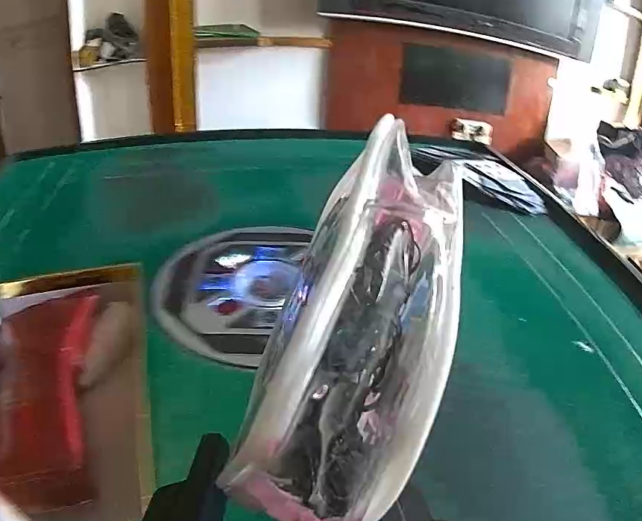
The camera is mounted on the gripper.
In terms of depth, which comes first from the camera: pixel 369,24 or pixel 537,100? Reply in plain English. Of the two, pixel 369,24 and pixel 537,100, the one nearest the camera is pixel 369,24.
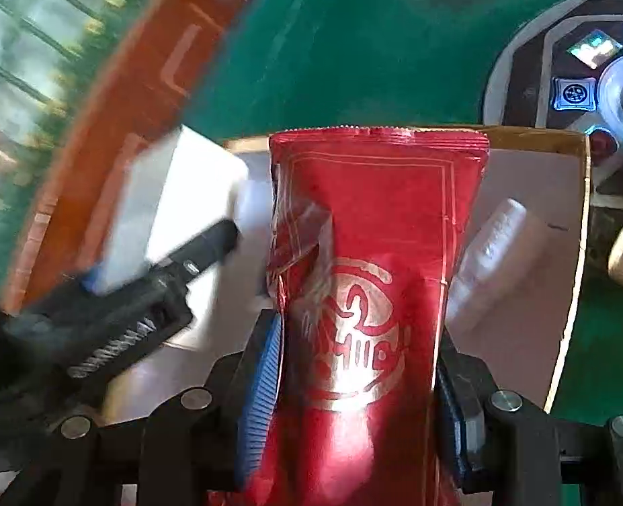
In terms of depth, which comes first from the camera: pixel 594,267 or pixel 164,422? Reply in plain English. Of the two, pixel 594,267 and pixel 164,422, the one nearest the camera is pixel 164,422.
